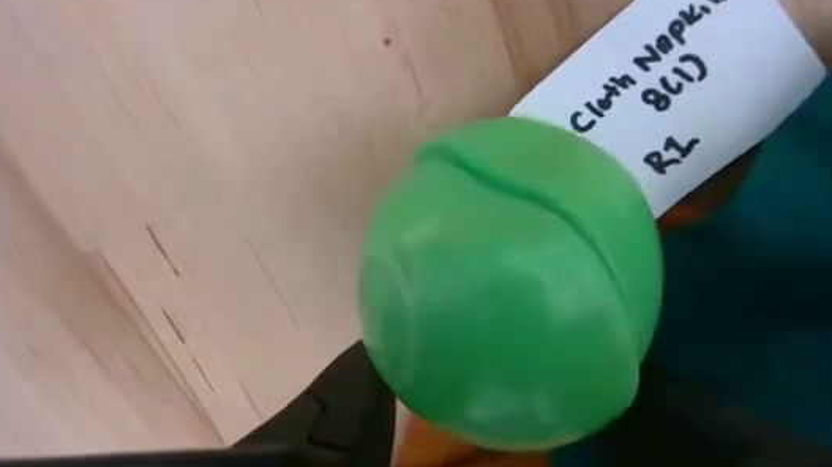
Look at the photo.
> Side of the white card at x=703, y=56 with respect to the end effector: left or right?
Right for the white card at x=703, y=56.
